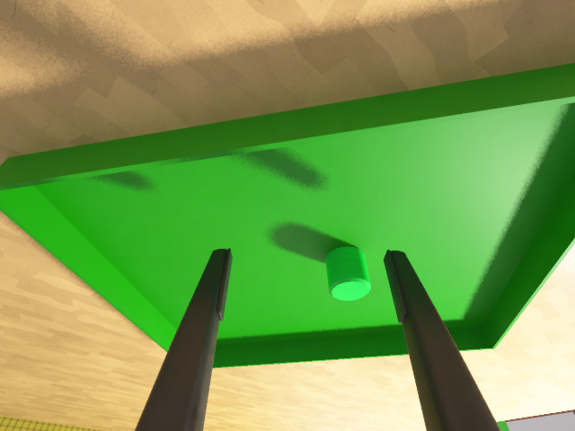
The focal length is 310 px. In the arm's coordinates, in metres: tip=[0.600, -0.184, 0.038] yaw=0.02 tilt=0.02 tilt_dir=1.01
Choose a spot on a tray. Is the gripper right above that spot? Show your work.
Tray: at (315, 201)
Where the gripper would land: (305, 215)
Error right in the picture ≈ 0.004 m
Error up in the picture ≈ 0.011 m
Picture right, in the arm's axes = (cos(yaw), sin(yaw)) = (cos(0.02), sin(0.02)) = (1.000, 0.020)
Picture up, in the arm's axes = (-sin(yaw), cos(yaw)) = (-0.020, 1.000)
Move = error right * picture right + error up * picture up = 0.004 * (1.000, 0.020) + 0.011 * (-0.020, 1.000) = (0.004, 0.011) m
Goal = tip + move = (0.600, -0.184) + (0.004, 0.011) = (0.604, -0.173) m
Distance to move = sqrt(0.004^2 + 0.011^2) = 0.012 m
Lined up (within 0.02 m)? 0.012 < 0.02, so yes
